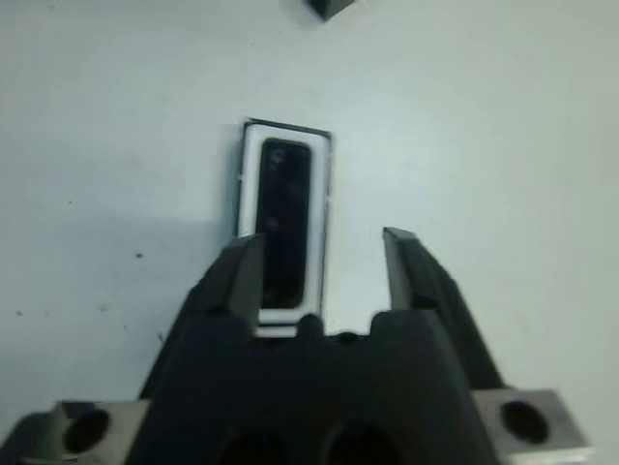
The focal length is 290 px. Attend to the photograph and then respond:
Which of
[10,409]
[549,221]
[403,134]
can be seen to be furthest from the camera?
[549,221]

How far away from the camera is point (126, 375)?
14.1 cm

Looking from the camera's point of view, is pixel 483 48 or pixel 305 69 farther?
pixel 483 48

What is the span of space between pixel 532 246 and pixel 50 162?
11.93 inches

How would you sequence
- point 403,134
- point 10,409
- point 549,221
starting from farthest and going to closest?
point 549,221 → point 403,134 → point 10,409

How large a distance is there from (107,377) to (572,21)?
439mm

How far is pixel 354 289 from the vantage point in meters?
0.174

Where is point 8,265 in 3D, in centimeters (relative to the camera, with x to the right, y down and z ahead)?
(-14.8, 0.8, 13.2)

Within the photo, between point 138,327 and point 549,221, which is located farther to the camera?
point 549,221

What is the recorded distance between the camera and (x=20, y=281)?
13.3cm

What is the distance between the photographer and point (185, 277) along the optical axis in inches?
5.95

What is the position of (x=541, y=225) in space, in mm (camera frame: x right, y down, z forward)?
(168, -18, 216)

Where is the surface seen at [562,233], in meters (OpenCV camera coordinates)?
(0.189, -0.012, 0.221)

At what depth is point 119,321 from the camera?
142 millimetres

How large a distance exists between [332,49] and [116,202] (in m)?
0.155

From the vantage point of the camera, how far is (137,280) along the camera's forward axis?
0.478 ft

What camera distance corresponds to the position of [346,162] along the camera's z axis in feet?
0.584

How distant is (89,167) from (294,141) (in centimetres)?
10.4

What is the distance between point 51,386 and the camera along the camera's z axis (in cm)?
13.3

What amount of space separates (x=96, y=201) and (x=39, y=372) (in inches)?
3.36

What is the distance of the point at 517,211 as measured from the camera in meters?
0.211

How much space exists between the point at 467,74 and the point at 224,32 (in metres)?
0.168

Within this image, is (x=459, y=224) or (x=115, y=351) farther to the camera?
(x=459, y=224)
